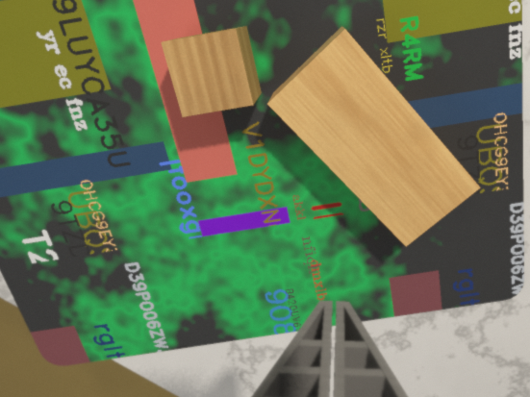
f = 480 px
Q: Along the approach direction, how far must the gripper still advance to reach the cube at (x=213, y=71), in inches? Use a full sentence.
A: Measured along the approach axis, the fingertips are short of the cube at (x=213, y=71) by 4.6 in.
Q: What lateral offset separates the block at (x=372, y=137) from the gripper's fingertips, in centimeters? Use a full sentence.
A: The side offset from the fingertips to the block at (x=372, y=137) works out to 1.5 cm right.
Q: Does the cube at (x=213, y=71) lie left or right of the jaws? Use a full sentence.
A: To bring the tool in line with the cube at (x=213, y=71), nudge it left.
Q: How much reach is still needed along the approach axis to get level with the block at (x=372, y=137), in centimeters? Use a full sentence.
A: The block at (x=372, y=137) lies ahead of the gripper tips, along the gripper axis, by 12.0 cm.
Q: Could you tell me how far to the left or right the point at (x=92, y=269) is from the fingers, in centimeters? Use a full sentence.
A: The side-to-side move that centers the gripper on the point at (x=92, y=269) is 13.5 cm left.
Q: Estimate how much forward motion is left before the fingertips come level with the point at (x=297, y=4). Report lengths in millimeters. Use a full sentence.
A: Along the gripper's pointing direction, the point at (x=297, y=4) lies ahead of the fingertips by 148 mm.
